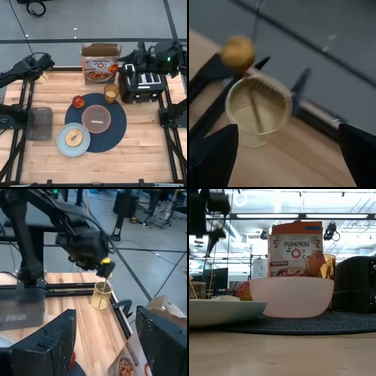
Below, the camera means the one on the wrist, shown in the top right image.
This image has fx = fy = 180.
[request] The yellow ball at (x=238, y=52) sits on which side of the fingers, left or right? Reply in plain English.
[reply] Pretty sure it's left.
[request] Along the gripper's pointing direction, would the yellow ball at (x=238, y=52) lie beyond a 7.3 inches advance?
[reply] No
